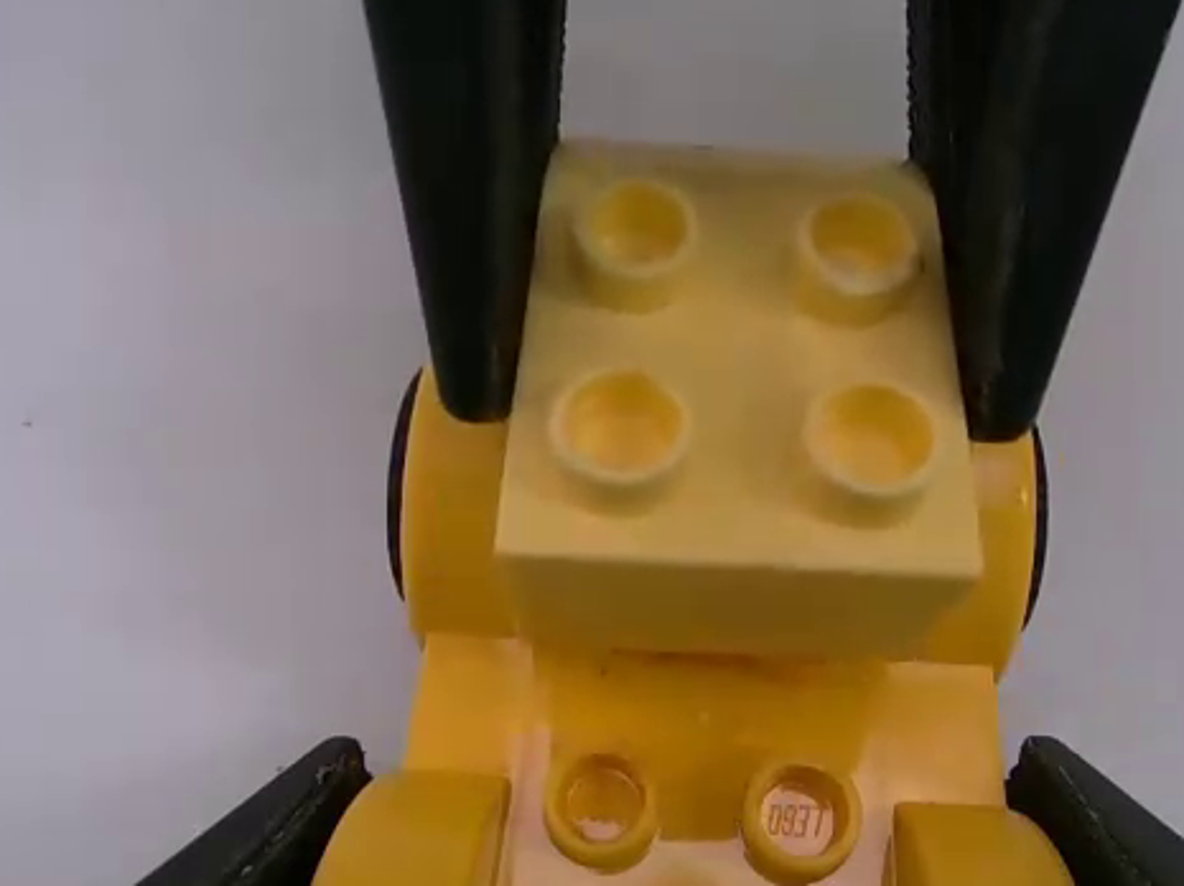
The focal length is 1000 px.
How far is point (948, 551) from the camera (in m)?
0.067
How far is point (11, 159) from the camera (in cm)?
14.6
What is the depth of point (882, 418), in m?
0.071
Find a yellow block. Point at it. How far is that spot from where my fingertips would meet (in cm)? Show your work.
Where the fingertips would meet: at (678, 798), depth: about 9.5 cm
Yellow block: at (739, 477), depth: about 6.9 cm
Forward = object depth - fingertip depth = 6.9 - 9.5 = -2.6 cm
Right of the fingertips: about 0.4 cm
Down from the fingertips: about -3.2 cm
Total distance = sqrt(forward^2 + right^2 + down^2) = sqrt((-2.6)^2 + 0.4^2 + (-3.2)^2) = 4.1 cm
